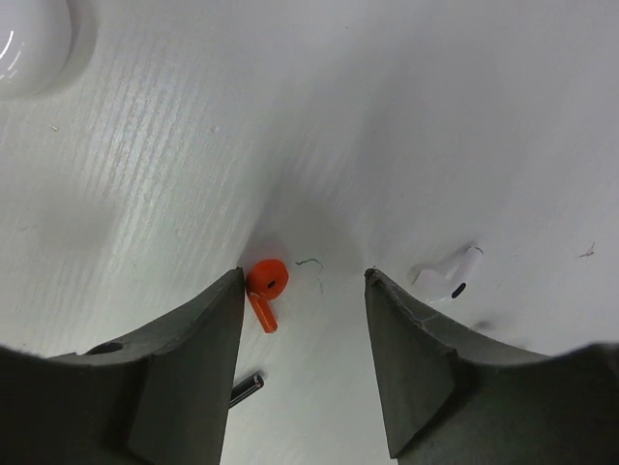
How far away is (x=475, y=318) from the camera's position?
170 millimetres

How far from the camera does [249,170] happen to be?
0.457 ft

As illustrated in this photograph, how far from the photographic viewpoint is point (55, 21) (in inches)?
4.32

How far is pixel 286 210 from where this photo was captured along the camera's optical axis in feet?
0.477

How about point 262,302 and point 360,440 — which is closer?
point 262,302

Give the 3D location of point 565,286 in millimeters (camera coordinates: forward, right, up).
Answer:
(170, 116, -24)

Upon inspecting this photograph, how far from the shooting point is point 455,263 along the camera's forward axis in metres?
0.158

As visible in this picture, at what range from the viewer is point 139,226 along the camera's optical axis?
0.463 ft

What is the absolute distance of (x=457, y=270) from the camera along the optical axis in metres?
0.155

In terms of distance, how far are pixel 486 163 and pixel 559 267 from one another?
0.063m

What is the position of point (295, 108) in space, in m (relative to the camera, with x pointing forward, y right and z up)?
(0.134, -0.005, 0.045)

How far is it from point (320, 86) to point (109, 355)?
0.106 meters

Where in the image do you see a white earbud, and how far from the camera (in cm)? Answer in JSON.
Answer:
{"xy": [450, 274], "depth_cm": 15.6}

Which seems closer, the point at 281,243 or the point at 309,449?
the point at 281,243

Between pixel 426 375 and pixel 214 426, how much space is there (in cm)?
5.9

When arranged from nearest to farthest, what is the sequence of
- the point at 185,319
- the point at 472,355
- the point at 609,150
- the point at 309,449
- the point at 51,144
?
the point at 472,355 → the point at 185,319 → the point at 51,144 → the point at 609,150 → the point at 309,449

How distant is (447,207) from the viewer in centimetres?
15.2

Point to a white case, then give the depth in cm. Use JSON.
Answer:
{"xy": [24, 40], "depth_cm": 10.5}
